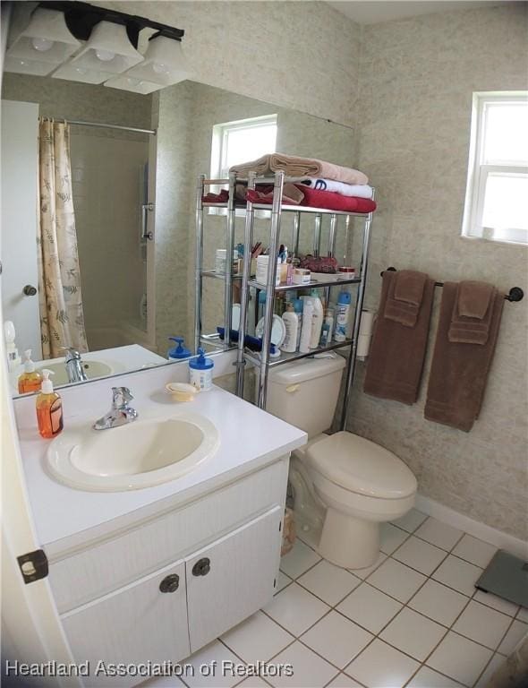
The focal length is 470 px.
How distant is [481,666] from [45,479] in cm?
154

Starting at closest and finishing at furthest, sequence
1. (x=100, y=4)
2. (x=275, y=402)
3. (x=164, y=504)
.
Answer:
(x=164, y=504) → (x=100, y=4) → (x=275, y=402)

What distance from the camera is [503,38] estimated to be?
1834 mm

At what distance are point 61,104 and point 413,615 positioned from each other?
2.12 m

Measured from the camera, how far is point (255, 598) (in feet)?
5.33

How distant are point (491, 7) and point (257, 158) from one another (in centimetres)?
108

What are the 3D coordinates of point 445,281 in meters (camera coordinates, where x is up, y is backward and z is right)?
(0.28, -2.13, 0.81)

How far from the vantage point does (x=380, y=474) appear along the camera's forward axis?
194cm

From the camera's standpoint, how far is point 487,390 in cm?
208

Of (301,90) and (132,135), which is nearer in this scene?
(132,135)

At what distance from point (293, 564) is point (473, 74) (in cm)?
215

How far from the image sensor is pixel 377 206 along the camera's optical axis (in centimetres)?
230

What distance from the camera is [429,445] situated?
2.31m

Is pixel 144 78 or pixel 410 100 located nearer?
pixel 144 78

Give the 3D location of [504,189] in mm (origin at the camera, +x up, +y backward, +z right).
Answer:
(660, -2029, 1028)

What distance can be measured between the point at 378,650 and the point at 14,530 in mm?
1443

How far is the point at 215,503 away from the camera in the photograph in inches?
53.1

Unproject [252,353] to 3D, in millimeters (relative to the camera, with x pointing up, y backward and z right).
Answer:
(-39, -1962, -46)

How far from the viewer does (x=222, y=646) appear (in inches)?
63.5

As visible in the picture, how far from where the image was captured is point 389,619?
69.8 inches

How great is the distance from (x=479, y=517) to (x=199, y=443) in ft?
4.94

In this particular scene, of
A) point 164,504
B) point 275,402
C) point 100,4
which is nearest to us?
point 164,504
